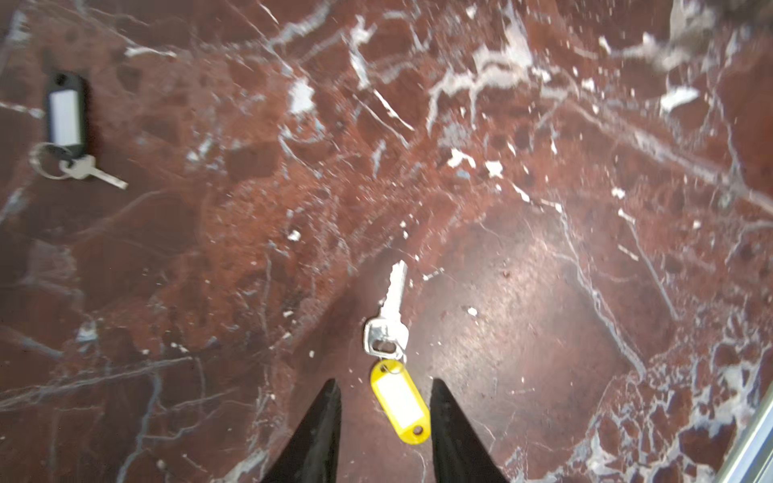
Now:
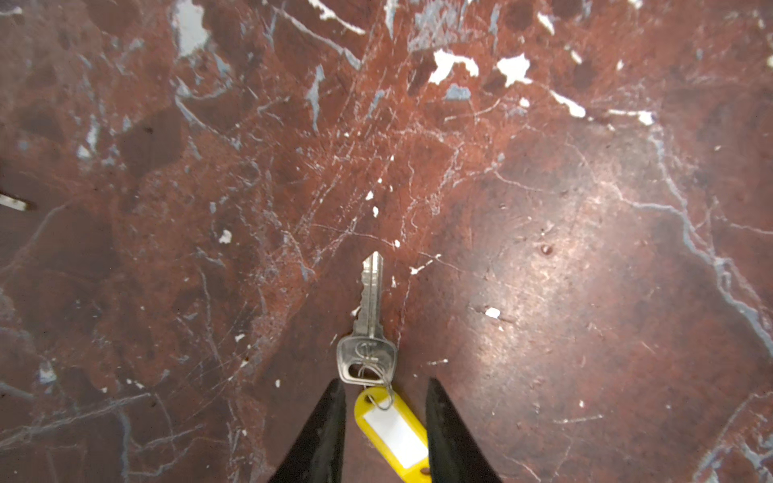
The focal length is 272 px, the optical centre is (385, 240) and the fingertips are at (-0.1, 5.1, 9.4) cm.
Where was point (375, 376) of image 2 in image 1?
[391, 351]
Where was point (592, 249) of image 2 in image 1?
[531, 277]
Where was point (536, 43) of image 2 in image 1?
[506, 158]
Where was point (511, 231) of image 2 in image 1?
[487, 259]
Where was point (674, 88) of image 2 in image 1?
[572, 196]
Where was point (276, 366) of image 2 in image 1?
[313, 339]
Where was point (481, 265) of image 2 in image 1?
[468, 279]
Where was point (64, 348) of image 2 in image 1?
[115, 310]
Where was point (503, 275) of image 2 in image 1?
[480, 287]
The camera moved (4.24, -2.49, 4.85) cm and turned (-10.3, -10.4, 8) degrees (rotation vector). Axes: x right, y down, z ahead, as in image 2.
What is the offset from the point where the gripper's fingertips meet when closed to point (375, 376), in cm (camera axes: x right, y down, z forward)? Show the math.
Same point in image 1: (391, 351)
Lens distortion: small
Corrected for the turn = (391, 351) rotated by (10.3, 10.4, -8) degrees = (451, 294)
Shift in y = 294 - 376 = -82 px
Pixels from centre = 294 - 240 = 54 px
Depth = (focal length · move down - pixels from centre · move ahead) / shift = (272 · (-2.49) - 54 · 4.85) / (-82) = (-677.28 - 261.9) / (-82) = -939.18 / (-82) = 11.5 cm
Right of the camera ≈ -0.4 cm
Down from the camera ≈ 5.4 cm
Offset = (right, down, depth) - fingertips = (-0.4, 5.4, 11.5) - (-0.1, 5.1, 9.4) = (-0.3, 0.3, 2.1) cm
Between the fingers? no
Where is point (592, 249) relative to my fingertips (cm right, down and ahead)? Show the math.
Same point in image 1: (531, 277)
Lens distortion: small
Corrected for the turn = (531, 277) rotated by (10.3, 10.4, -8) degrees = (603, 202)
Shift in y = 202 - 249 = -47 px
Pixels from centre = 202 - 240 = -38 px
Depth = (focal length · move down - pixels from centre · move ahead) / shift = (272 · (-2.49) - (-38) · 4.85) / (-47) = (-677.28 - (-184.3)) / (-47) = -492.98 / (-47) = 10.5 cm
Right of the camera = (x - centre x) · depth / focal length = (592 - 385) · 10.5 / 272 = 8.0 cm
Down from the camera = (y - centre y) · depth / focal length = (249 - 240) · 10.5 / 272 = 0.3 cm
Offset = (right, down, depth) - fingertips = (8.0, 0.3, 10.5) - (-0.1, 5.1, 9.4) = (8.1, -4.8, 1.1) cm
Between the fingers? no
